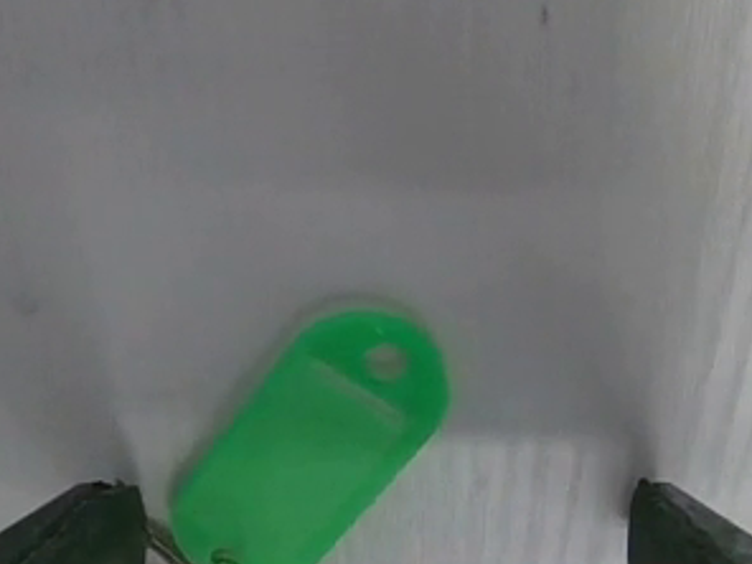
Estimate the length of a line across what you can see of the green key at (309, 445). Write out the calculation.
Real size ~ 2.2 cm
Opposite edges: (250, 395), (372, 500)
Size in pixels = sqrt((372 - 250)**2 + (500 - 395)**2) = 161 px
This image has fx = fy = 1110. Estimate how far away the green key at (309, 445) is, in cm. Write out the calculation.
Distance = focal length * real size / size in pixels = 1110 * 2.2 / 161 = 15.2 cm
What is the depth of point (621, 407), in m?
0.14
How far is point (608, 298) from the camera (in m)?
0.14
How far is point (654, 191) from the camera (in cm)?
13.0
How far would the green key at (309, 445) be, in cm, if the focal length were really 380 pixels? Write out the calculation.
Distance = focal length * real size / size in pixels = 380 * 2.2 / 161 = 5.2 cm
